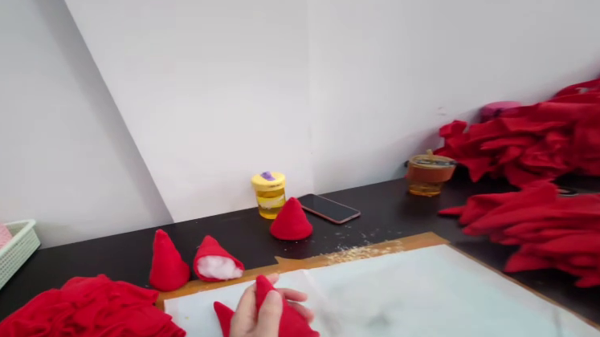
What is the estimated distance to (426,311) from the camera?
0.381 m

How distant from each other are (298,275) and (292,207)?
0.561 feet

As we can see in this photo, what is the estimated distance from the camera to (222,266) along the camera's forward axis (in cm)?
42.0

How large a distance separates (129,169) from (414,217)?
26.83 inches

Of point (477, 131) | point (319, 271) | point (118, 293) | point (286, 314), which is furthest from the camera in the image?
point (477, 131)

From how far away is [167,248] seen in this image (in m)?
0.399

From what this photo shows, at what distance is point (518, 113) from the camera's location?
2.774ft

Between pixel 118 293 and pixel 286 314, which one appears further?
pixel 118 293

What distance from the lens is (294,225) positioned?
1.806 feet

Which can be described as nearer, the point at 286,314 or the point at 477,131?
the point at 286,314

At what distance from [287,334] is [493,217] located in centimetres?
48.4

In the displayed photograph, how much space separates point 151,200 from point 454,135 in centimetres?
90.6

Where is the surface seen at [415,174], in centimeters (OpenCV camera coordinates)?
(26.5, 2.7, 76.4)

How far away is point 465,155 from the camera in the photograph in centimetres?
89.7

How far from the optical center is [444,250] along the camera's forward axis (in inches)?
21.70

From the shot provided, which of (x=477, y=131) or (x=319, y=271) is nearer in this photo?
(x=319, y=271)

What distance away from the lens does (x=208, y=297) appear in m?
0.395

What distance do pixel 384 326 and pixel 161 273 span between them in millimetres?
357

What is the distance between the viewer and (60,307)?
249mm

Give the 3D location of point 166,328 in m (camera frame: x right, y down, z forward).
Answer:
(-0.189, 0.321, 0.308)

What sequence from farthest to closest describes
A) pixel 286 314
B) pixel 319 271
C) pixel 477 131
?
pixel 477 131, pixel 319 271, pixel 286 314

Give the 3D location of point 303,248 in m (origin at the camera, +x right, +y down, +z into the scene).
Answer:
(0.007, 0.226, 0.553)

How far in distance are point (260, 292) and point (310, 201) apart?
1.826ft
